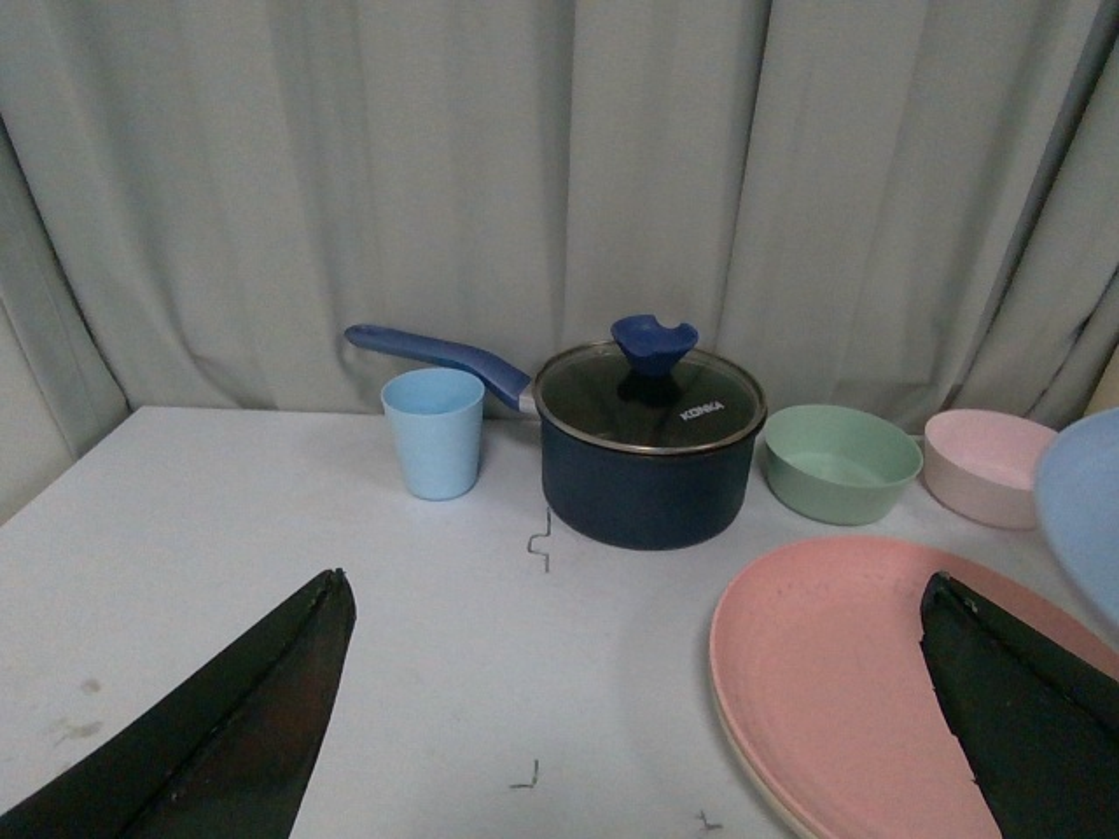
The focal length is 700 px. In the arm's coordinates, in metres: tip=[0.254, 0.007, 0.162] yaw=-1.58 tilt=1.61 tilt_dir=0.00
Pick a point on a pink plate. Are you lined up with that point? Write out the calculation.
Pink plate: pixel (829, 708)
Spot straight below the gripper: below the picture
Gap right in the picture ≈ 0.147 m
Gap up in the picture ≈ 0.184 m
Picture right, in the arm's axes = (cos(yaw), sin(yaw)) = (cos(-1.58), sin(-1.58)) = (-0.009, -1.000)
Picture up, in the arm's axes = (-sin(yaw), cos(yaw)) = (1.000, -0.009)
Move = gap right × picture right + gap up × picture up = 0.147 × (-0.009, -1.000) + 0.184 × (1.000, -0.009) = (0.183, -0.149) m
Goal = tip + move = (0.254, 0.007) + (0.183, -0.149) = (0.437, -0.142) m
Length of the move = √(0.183² + (-0.149)²) = 0.236 m
Lined up (within 0.02 m)? 0.236 ≥ 0.02, so no
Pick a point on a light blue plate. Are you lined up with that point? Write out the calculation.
Light blue plate: pixel (1077, 471)
Spot straight below the gripper: below the picture
Gap right in the picture ≈ 0.284 m
Gap up in the picture ≈ 0.250 m
Picture right, in the arm's axes = (cos(yaw), sin(yaw)) = (cos(-1.58), sin(-1.58)) = (-0.009, -1.000)
Picture up, in the arm's axes = (-sin(yaw), cos(yaw)) = (1.000, -0.009)
Move = gap right × picture right + gap up × picture up = 0.284 × (-0.009, -1.000) + 0.250 × (1.000, -0.009) = (0.247, -0.286) m
Goal = tip + move = (0.254, 0.007) + (0.247, -0.286) = (0.501, -0.279) m
Length of the move = √(0.247² + (-0.286)²) = 0.378 m
Lined up (within 0.02 m)? 0.378 ≥ 0.02, so no
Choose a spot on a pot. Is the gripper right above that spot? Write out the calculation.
Pot: pixel (619, 485)
Spot straight below the gripper: below the picture
Gap right in the picture ≈ 0.038 m
Gap up in the picture ≈ 0.321 m
Picture right, in the arm's axes = (cos(yaw), sin(yaw)) = (cos(-1.58), sin(-1.58)) = (-0.009, -1.000)
Picture up, in the arm's axes = (-sin(yaw), cos(yaw)) = (1.000, -0.009)
Move = gap right × picture right + gap up × picture up = 0.038 × (-0.009, -1.000) + 0.321 × (1.000, -0.009) = (0.321, -0.041) m
Goal = tip + move = (0.254, 0.007) + (0.321, -0.041) = (0.575, -0.034) m
Length of the move = √(0.321² + (-0.041)²) = 0.324 m
Lined up (within 0.02 m)? 0.324 ≥ 0.02, so no
